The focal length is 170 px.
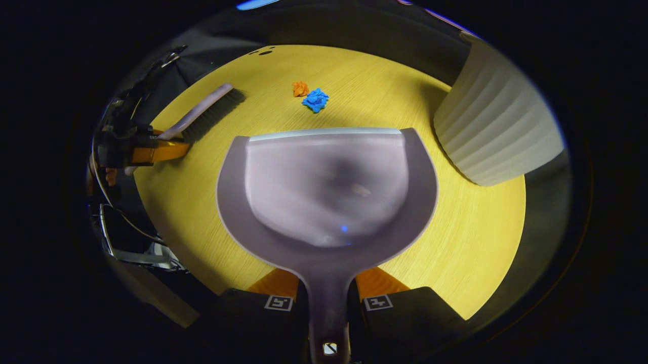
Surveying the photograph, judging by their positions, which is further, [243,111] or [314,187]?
[243,111]

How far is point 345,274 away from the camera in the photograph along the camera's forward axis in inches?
4.01

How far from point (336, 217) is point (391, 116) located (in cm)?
20.4

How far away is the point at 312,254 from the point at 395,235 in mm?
78

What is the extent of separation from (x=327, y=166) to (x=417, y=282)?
204 mm

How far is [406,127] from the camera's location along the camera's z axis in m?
0.220

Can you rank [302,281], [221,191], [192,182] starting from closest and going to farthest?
[302,281] → [221,191] → [192,182]

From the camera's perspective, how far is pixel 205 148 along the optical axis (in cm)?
21.9

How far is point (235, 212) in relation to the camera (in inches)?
5.53

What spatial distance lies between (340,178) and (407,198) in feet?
0.245

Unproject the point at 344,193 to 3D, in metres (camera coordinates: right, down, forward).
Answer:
(0.021, 0.009, 0.167)

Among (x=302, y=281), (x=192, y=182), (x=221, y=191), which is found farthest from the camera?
(x=192, y=182)

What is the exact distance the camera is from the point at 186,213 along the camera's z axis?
7.26 inches

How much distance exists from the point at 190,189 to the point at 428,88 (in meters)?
0.553

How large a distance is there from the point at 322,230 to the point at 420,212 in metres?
0.096

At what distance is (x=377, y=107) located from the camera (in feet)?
0.769

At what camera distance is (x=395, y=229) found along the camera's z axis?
5.32 inches

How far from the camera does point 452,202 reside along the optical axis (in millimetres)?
178

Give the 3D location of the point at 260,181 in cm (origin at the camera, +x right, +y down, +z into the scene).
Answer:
(-7.3, -0.6, 17.6)

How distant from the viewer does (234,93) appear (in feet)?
0.747

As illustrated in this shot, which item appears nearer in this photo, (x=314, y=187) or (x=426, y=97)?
(x=314, y=187)

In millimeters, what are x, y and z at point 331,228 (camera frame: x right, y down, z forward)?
(7, 48, 156)

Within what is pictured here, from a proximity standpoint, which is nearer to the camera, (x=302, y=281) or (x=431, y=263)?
(x=302, y=281)
